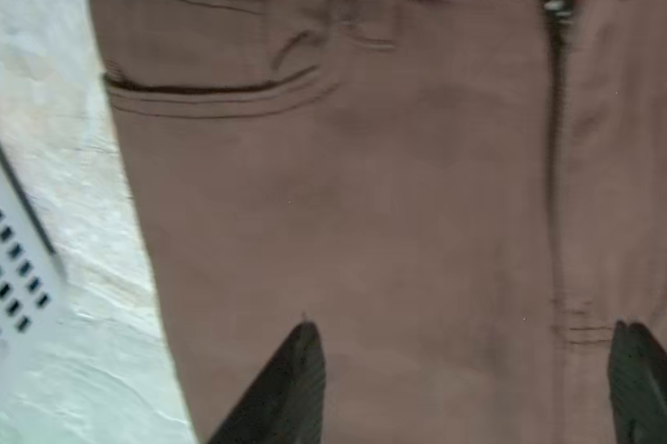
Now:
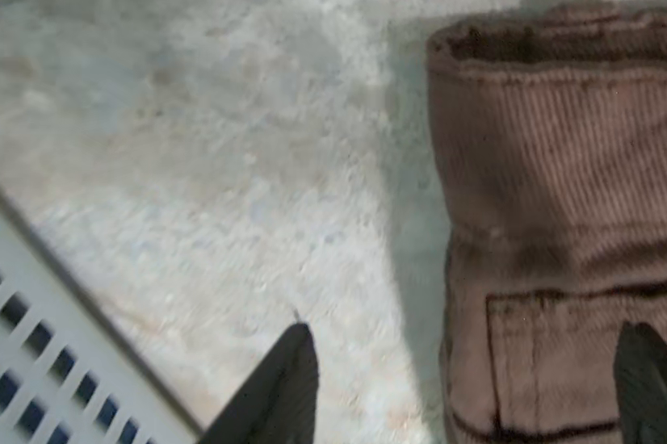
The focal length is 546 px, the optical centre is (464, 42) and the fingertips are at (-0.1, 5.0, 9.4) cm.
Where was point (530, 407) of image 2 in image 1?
[132, 58]
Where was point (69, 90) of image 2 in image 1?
out of view
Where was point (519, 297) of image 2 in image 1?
out of view
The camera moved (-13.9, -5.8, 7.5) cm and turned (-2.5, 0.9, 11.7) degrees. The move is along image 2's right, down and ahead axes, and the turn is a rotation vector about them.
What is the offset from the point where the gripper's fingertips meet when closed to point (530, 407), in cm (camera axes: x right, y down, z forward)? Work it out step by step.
In image 1: (132, 58)
Lens distortion: small
Corrected for the turn = (132, 58) rotated by (2.5, -0.9, -11.7) degrees = (129, 103)
Parallax in x = 129 − 530 = -401 px
Pixels from centre = 129 − 464 = -335 px
Depth = (focal length × move right − pixels from centre × move ahead) / parallax = (546 × (-13.9) − (-335) × 7.5) / (-401) = (-7589.4 − (-2512.5)) / (-401) = -5076.9 / (-401) = 12.7 cm
Right of the camera ≈ 1.5 cm
Down from the camera ≈ 8.0 cm
From the fingertips = (right, down, depth) − fingertips = (1.5, 8.0, 12.7) − (-0.1, 5.0, 9.4) = (1.6, 3.0, 3.3) cm
Between the fingers? no
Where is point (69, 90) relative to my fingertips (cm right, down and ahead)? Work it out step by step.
In image 1: out of view, so can't triangulate
Depth by eye ≈ 13.5 cm
Right of the camera = (x − centre x) × depth / focal length = (69 − 464) × 13.5 / 546 = -9.8 cm
Down from the camera = (y − centre y) × depth / focal length = (90 − 42) × 13.5 / 546 = 1.2 cm
From the fingertips = (right, down, depth) − fingertips = (-9.8, 1.2, 13.5) − (-0.1, 5.0, 9.4) = (-9.7, -3.8, 4.1) cm
Between the fingers? no
